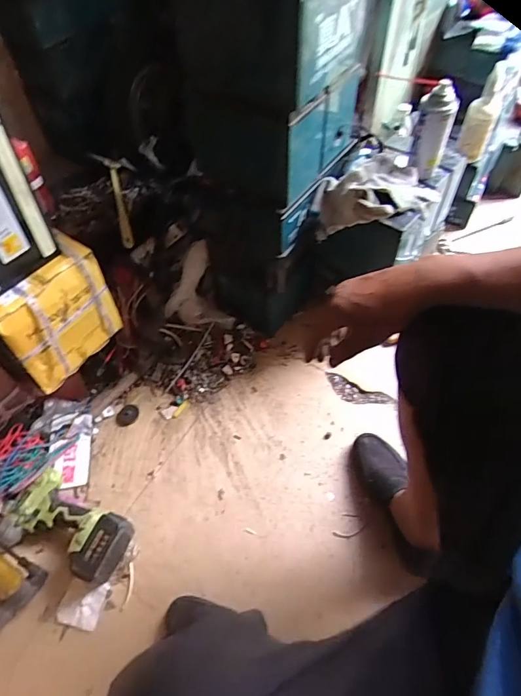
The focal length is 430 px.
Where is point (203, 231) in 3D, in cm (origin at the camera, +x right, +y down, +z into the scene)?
(-13.6, -27.5, 102.7)

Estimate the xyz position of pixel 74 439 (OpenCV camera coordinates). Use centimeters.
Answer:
(-39.8, 19.5, 92.7)

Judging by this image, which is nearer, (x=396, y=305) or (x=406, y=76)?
(x=396, y=305)

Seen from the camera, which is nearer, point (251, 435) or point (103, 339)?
point (103, 339)

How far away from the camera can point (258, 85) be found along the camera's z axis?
0.741 metres

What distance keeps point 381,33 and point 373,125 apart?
0.651ft

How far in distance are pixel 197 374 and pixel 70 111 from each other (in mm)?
754

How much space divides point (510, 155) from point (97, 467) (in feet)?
4.420

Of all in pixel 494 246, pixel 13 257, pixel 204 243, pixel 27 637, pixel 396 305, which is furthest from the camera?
pixel 494 246

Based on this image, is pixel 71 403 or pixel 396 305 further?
pixel 71 403

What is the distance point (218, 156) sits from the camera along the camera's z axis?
38.98 inches

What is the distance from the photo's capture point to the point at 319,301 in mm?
1088

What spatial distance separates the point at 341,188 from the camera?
820 mm

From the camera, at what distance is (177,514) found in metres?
0.857

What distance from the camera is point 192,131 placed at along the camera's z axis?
0.930 metres

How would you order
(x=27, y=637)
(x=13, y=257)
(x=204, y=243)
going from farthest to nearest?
(x=204, y=243) > (x=27, y=637) > (x=13, y=257)

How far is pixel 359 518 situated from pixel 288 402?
0.951 feet

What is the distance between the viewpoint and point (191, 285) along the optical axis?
103.2cm

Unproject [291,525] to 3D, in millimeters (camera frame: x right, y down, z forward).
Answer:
(61, 347, 846)

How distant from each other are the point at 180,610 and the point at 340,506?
13.57 inches

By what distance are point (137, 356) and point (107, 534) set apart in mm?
383

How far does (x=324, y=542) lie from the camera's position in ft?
2.709

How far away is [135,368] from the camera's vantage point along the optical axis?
997 mm
